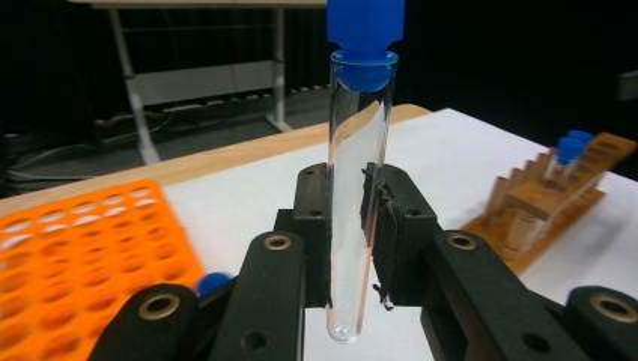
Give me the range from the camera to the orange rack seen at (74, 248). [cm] Somewhere near 24.2cm.
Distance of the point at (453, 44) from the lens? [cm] It's roughly 116.6cm from the lens.
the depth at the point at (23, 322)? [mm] Somewhere near 192mm.
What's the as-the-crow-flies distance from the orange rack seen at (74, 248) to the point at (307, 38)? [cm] Somewhere around 233.9cm.
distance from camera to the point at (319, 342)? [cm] Its depth is about 24.3cm.
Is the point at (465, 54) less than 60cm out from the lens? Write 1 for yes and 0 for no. 0
